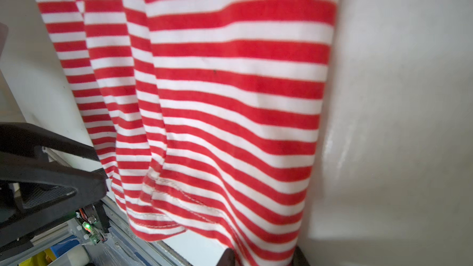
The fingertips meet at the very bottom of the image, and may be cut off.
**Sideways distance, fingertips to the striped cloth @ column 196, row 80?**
2.6 centimetres left

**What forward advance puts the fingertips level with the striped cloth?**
~1.8 centimetres

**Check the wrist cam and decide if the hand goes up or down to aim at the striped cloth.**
up

